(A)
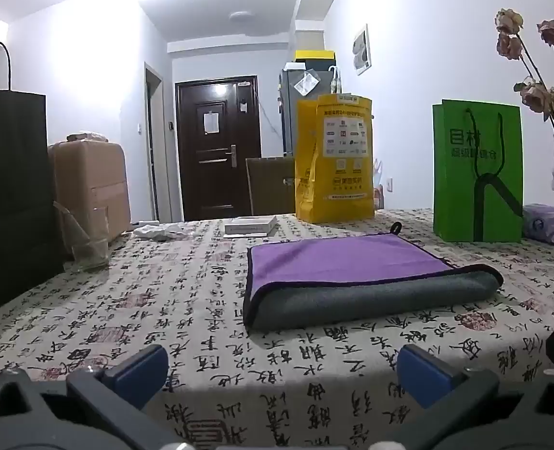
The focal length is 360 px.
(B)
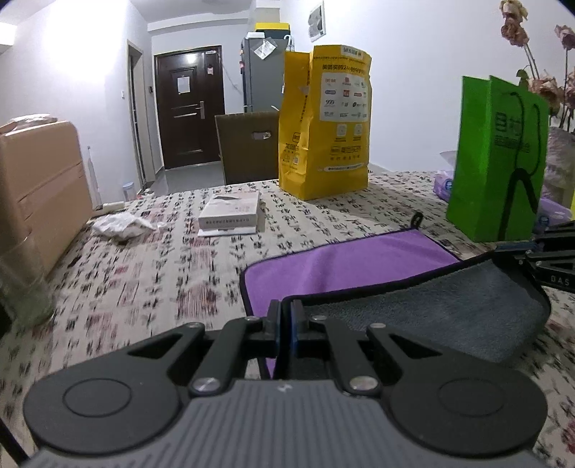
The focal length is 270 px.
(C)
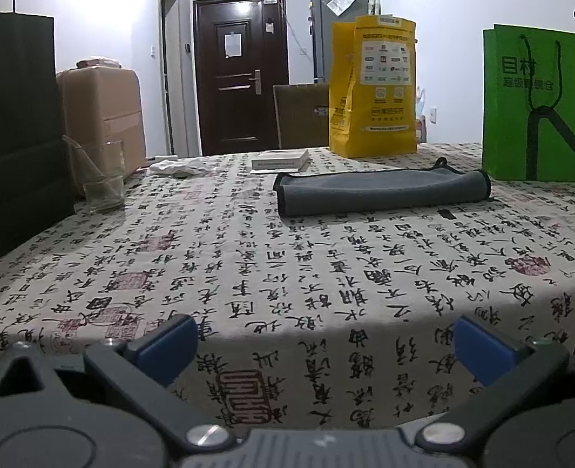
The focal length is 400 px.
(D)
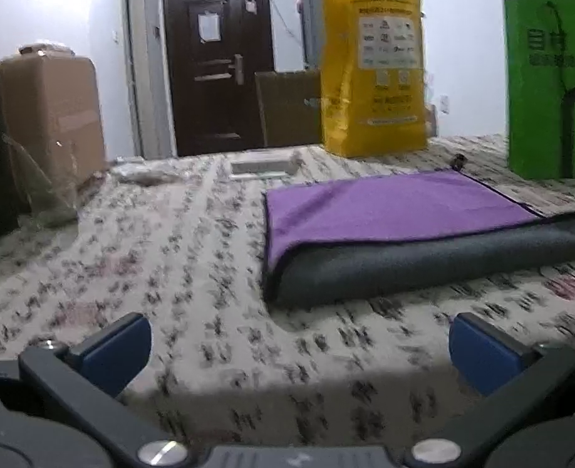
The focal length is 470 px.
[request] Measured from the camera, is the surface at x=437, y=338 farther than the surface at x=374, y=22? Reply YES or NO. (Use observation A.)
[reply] NO.
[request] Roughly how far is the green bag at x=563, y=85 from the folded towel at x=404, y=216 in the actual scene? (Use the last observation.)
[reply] 0.33 m.
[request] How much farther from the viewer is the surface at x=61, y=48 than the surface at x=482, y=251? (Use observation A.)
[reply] 2.07 m.
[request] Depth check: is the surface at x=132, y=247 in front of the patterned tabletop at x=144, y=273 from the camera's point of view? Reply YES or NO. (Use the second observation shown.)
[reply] NO.
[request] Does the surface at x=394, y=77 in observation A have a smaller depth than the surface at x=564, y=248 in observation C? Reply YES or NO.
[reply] NO.
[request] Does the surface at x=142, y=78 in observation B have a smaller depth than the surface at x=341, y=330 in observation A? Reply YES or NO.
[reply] NO.
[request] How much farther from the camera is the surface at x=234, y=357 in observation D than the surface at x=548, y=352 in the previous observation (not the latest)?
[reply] 0.19 m.
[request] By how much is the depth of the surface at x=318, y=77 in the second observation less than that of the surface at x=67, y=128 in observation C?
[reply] 0.18 m.
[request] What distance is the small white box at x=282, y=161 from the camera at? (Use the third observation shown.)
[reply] 0.76 m.
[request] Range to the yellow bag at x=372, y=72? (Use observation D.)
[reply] 0.77 m.
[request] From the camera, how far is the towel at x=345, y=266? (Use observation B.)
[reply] 0.31 m.
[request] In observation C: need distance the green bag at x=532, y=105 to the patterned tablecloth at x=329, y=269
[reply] 0.49 m.
